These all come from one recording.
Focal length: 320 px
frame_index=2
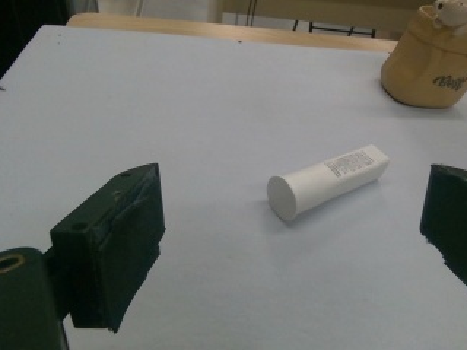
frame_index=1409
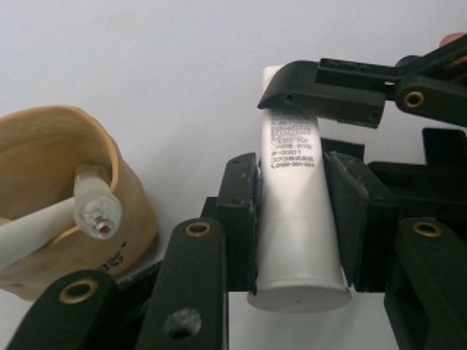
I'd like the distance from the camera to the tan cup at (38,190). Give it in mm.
179
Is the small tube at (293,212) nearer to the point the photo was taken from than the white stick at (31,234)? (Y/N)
Y
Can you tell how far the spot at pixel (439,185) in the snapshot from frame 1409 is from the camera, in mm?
116
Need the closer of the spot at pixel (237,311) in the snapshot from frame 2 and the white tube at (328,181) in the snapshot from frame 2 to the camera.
spot at pixel (237,311) in the snapshot from frame 2
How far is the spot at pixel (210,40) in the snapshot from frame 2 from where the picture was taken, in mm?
359
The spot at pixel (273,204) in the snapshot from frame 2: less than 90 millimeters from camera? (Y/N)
N
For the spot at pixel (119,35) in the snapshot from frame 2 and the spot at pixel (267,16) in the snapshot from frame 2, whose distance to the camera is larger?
spot at pixel (267,16) in the snapshot from frame 2
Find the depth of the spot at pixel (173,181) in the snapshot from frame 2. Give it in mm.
199
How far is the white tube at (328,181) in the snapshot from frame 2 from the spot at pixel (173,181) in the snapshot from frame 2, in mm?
95
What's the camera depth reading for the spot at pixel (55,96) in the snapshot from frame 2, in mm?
247
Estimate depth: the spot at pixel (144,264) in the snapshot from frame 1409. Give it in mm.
193
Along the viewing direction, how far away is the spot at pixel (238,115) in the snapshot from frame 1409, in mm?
235
